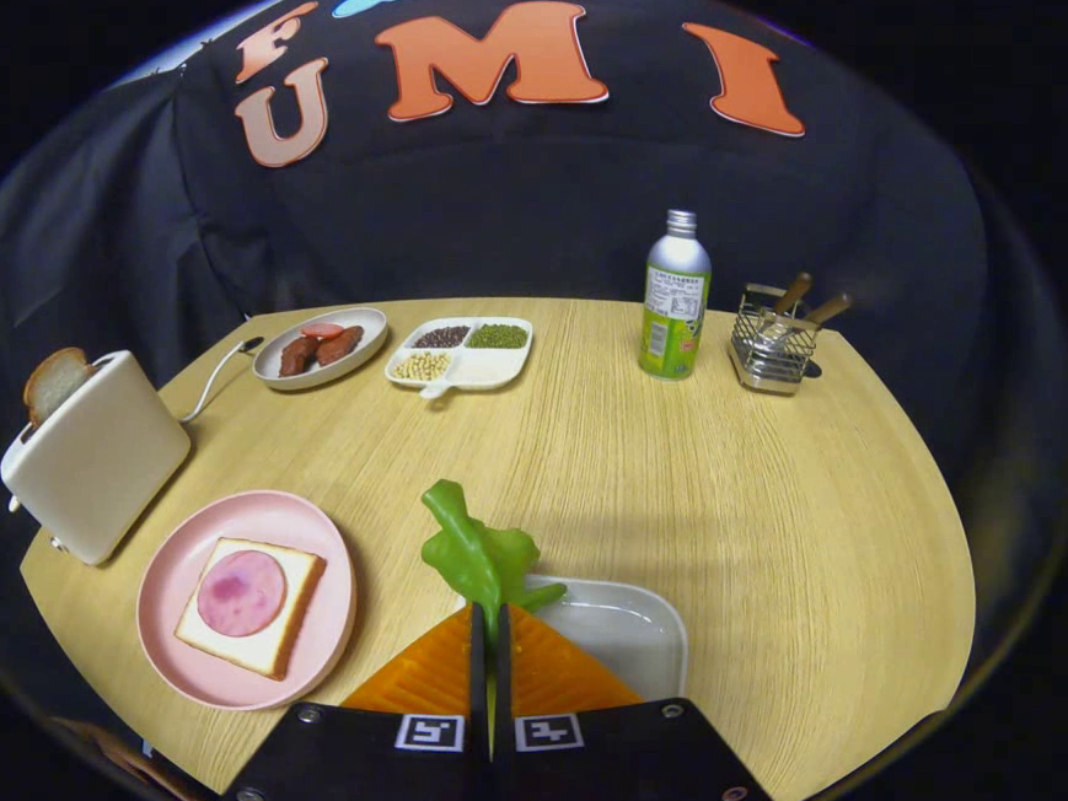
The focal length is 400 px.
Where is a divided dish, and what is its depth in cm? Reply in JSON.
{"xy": [494, 370], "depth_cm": 41.6}
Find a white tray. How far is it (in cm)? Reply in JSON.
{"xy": [636, 632], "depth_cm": 20.0}
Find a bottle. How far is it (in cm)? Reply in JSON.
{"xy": [675, 300], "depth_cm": 31.7}
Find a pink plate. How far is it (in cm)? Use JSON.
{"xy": [187, 650], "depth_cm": 19.5}
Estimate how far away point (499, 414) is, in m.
0.382
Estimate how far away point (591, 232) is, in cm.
54.2
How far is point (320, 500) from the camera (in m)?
0.327
